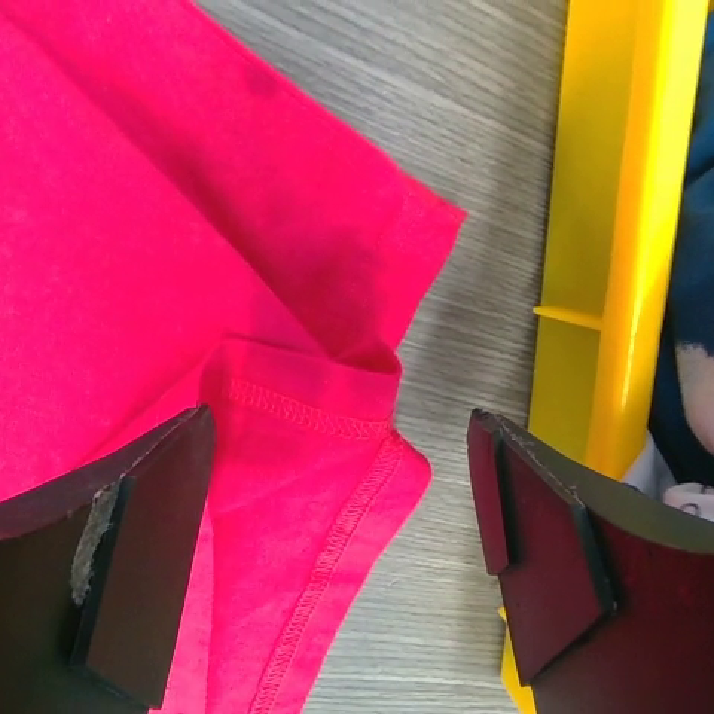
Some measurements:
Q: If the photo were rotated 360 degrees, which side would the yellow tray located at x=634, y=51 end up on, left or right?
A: Right
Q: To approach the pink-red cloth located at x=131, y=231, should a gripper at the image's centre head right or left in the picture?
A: Left
